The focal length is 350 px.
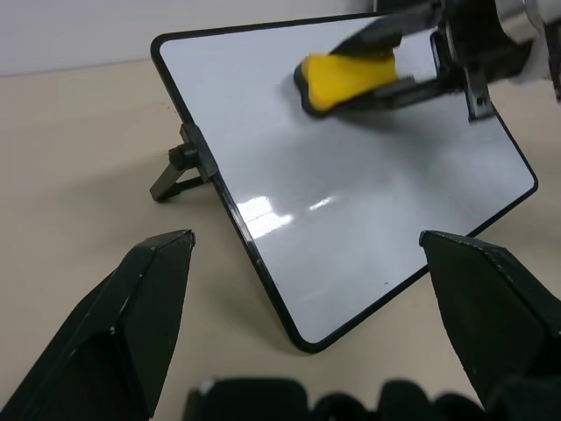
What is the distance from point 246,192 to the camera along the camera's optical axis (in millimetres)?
194

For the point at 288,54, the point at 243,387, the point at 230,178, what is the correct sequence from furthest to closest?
the point at 288,54 → the point at 230,178 → the point at 243,387

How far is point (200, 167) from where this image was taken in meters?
0.19

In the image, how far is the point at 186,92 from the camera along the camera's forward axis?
0.648 ft

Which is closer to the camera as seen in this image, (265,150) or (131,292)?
(131,292)

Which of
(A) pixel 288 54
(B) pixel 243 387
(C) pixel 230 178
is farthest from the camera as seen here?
(A) pixel 288 54

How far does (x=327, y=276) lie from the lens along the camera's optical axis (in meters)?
0.20

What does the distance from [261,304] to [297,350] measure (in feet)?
0.12

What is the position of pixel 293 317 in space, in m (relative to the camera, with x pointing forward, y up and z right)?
(0.183, -0.056, 0.008)

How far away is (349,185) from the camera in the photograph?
223 millimetres

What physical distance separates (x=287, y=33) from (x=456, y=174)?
166mm

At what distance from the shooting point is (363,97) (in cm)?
20.7

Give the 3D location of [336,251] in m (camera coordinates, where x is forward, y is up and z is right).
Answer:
(0.205, -0.023, 0.034)

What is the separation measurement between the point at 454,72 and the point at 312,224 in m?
0.12

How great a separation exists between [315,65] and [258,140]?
5.5cm

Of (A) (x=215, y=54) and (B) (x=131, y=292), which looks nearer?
(B) (x=131, y=292)

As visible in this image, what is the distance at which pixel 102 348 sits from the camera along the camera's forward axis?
60 mm

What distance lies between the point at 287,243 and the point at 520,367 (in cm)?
13.7

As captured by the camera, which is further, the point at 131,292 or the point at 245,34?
the point at 245,34

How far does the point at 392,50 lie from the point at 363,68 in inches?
1.01

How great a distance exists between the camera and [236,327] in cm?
19.6

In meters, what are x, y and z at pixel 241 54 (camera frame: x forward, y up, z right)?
(0.220, 0.101, -0.024)

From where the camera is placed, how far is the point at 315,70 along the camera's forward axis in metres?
0.20
